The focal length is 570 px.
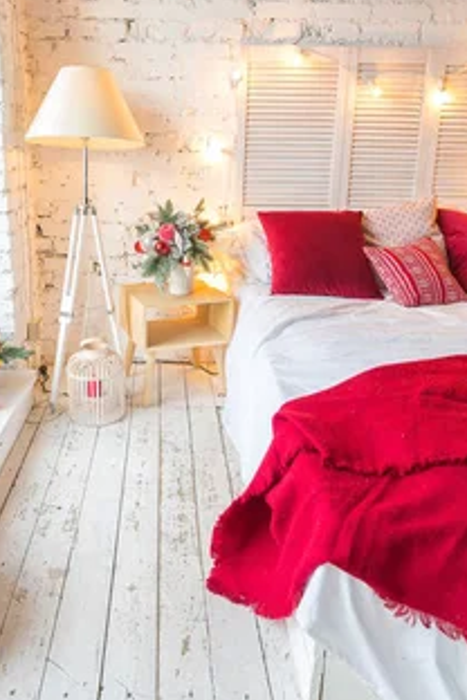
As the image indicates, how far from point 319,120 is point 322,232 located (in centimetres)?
67

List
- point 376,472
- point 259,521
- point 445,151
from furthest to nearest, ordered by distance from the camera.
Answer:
point 445,151, point 259,521, point 376,472

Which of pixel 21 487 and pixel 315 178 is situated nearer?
pixel 21 487

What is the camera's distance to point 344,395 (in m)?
1.59

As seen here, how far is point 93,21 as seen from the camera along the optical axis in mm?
2487

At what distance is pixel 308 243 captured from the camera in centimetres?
252

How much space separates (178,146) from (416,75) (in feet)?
4.05

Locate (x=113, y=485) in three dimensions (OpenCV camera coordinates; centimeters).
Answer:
(-44, 47, 209)

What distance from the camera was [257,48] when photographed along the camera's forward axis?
262cm

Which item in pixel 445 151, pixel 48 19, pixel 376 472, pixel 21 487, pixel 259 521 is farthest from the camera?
pixel 445 151

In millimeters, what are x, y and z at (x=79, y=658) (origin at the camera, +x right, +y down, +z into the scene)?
(-374, 723, 1440)

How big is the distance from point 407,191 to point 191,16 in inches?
55.1

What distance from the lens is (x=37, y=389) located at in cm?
269

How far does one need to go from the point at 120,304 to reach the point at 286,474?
1.56 metres

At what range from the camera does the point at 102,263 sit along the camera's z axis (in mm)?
2415

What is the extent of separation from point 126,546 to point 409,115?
7.81ft

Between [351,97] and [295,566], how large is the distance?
2.29m

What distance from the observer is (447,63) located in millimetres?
2749

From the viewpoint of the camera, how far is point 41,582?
5.41 ft

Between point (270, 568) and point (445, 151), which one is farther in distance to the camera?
point (445, 151)

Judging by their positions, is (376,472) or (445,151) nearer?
(376,472)

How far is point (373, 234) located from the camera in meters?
2.72

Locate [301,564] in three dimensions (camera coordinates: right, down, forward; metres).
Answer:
(0.13, 0.43, 1.25)
